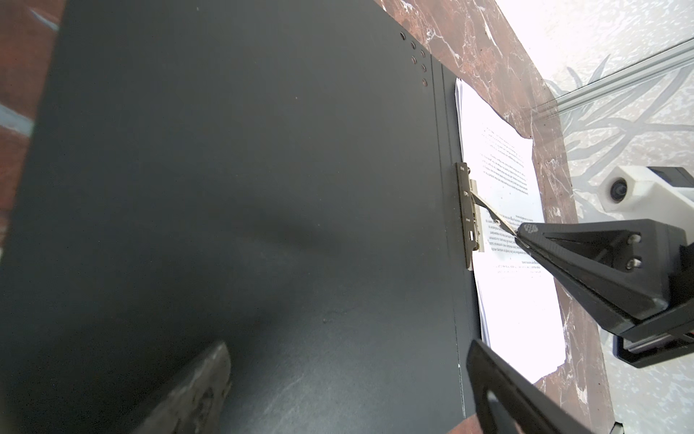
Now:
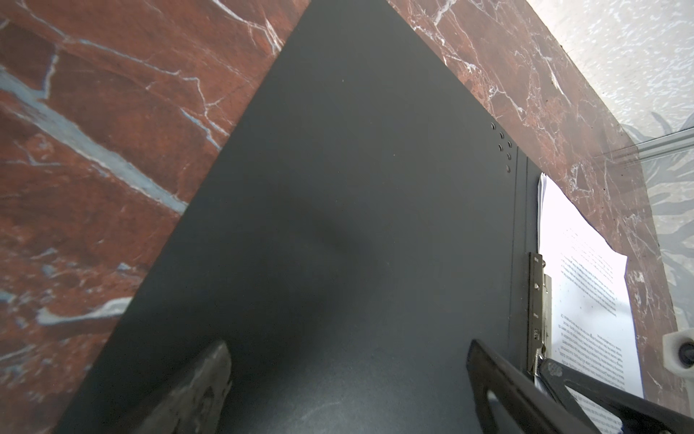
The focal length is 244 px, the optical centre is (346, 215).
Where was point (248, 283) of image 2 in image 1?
[161, 227]
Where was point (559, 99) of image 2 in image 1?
[492, 50]
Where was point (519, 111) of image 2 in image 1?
[456, 57]
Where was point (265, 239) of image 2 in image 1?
[179, 178]
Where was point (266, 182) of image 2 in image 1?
[173, 112]
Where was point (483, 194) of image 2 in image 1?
[424, 136]
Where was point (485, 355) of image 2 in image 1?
on the gripper
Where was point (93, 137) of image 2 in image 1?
out of view
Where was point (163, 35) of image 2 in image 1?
out of view
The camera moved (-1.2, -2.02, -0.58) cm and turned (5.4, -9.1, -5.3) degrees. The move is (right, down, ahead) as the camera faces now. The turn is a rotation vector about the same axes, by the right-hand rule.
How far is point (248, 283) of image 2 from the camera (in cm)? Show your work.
In image 1: (161, 227)
Lens distortion: small
Corrected for the turn = (161, 227) rotated by (-5.4, 9.1, 5.3) degrees = (214, 234)
Disparity in y = 234 - 283 = -49 px
Pixels from centre = 234 - 215 = 19 px
Depth = (focal length × move down - pixels from centre × move ahead) / disparity = (244 × (-2.02) - 19 × (-0.58)) / (-49) = (-492.88 - (-11.02)) / (-49) = -481.86 / (-49) = 9.8 cm
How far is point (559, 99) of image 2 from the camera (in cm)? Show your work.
In image 1: (492, 50)
Lens distortion: small, but non-square pixels can throw off triangulation
Depth ≈ 36.4 cm
